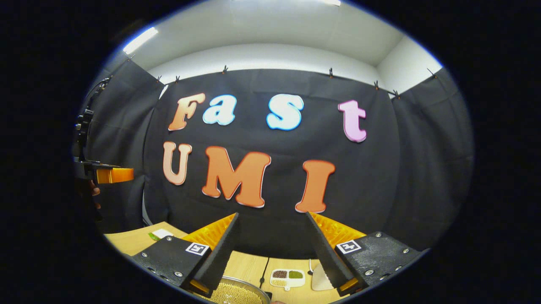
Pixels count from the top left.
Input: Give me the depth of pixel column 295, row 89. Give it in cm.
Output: 65.3 cm
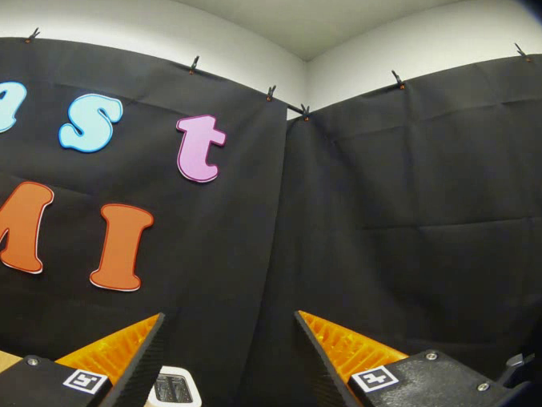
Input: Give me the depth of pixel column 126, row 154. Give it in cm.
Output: 76.9 cm
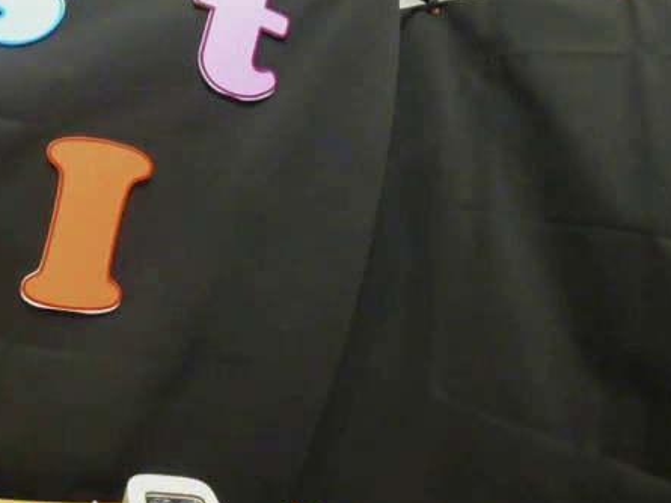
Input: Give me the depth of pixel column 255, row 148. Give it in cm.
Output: 93.6 cm
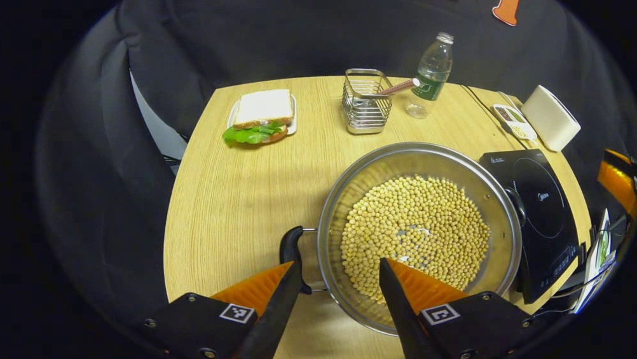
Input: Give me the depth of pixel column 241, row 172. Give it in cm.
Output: 34.1 cm
